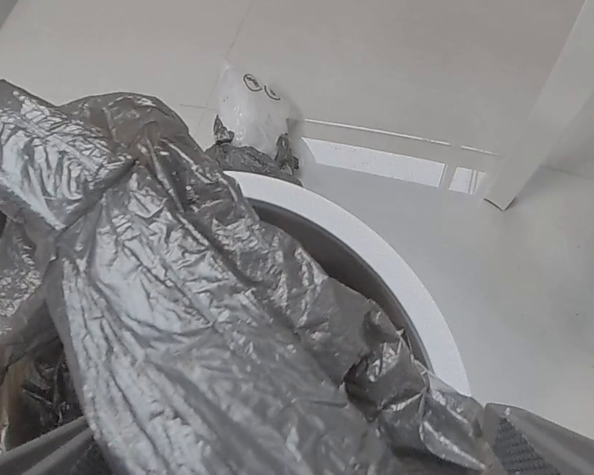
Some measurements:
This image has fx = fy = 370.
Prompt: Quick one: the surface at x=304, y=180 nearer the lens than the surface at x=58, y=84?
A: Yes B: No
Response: A

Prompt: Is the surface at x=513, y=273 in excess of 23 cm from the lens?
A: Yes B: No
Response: A

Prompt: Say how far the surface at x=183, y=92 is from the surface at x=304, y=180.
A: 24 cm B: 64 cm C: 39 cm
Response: A

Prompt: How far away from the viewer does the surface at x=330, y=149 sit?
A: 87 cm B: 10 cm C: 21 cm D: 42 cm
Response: D

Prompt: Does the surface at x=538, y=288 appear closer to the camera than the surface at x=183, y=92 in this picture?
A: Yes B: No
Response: A

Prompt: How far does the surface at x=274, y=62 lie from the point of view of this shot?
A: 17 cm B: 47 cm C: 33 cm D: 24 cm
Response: B

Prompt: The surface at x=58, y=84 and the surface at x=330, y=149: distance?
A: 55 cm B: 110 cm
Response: A

